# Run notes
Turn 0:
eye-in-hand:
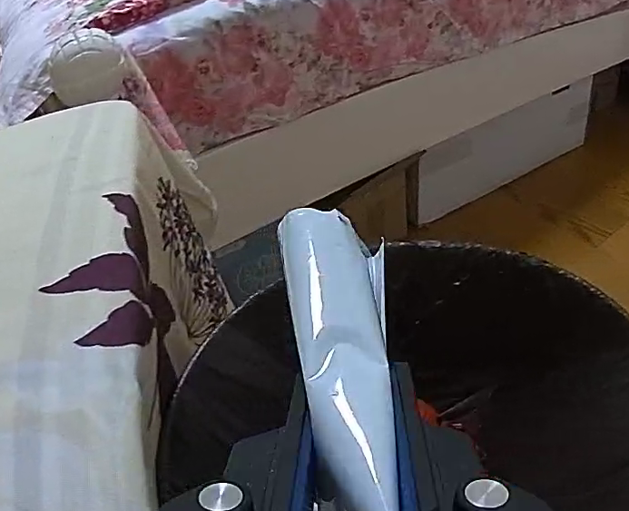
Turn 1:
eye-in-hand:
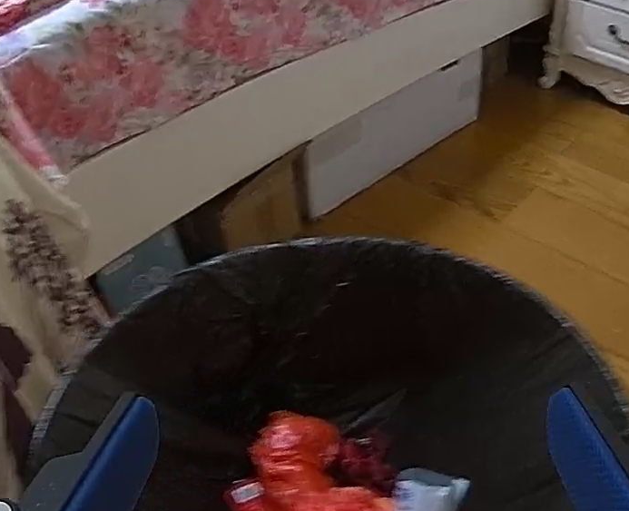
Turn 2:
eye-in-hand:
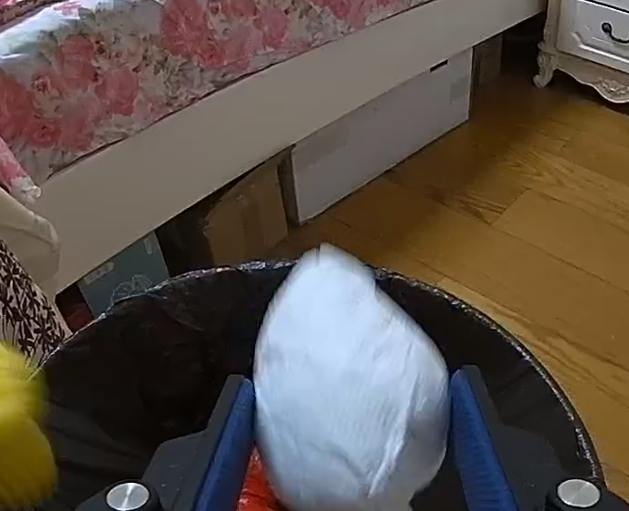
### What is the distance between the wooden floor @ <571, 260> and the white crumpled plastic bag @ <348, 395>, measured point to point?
111.0 cm.

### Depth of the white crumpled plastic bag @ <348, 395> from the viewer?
10.2 cm.

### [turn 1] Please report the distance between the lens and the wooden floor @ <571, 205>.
122.2 cm.

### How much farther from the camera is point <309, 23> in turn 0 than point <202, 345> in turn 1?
44.7 cm.

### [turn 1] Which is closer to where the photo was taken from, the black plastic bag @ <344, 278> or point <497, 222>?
The black plastic bag @ <344, 278>.

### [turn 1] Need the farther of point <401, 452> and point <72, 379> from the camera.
Point <401, 452>.

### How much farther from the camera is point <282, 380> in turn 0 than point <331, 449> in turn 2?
23.5 cm.

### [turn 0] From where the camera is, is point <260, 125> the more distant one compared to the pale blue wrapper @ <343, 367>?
Yep.

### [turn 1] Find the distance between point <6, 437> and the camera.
20.0 cm.

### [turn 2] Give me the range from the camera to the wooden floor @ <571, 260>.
107.8 cm.

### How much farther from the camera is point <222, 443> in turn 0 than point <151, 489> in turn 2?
20.9 cm.

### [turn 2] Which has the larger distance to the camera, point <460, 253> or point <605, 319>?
Point <460, 253>.

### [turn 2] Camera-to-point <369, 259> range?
113.3 cm.

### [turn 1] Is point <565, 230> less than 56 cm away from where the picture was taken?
Nope.

